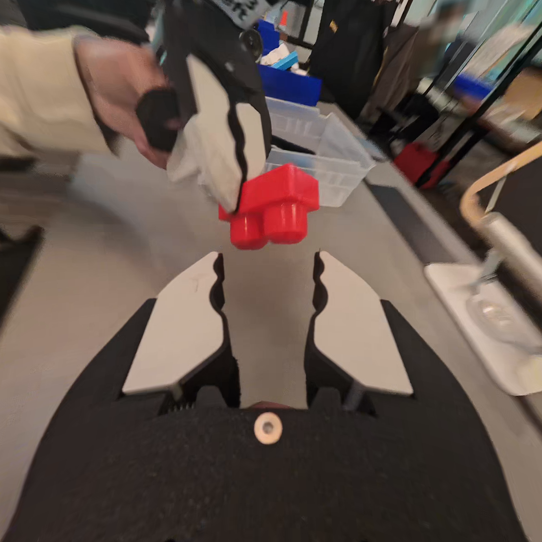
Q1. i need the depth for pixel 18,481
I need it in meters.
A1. 0.157

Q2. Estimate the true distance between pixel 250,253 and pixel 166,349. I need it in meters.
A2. 0.274

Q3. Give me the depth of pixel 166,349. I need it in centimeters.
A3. 7.0

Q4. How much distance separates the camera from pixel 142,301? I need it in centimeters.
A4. 25.4

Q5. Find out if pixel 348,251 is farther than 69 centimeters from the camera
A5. Nope

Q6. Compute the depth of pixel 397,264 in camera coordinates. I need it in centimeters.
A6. 42.1

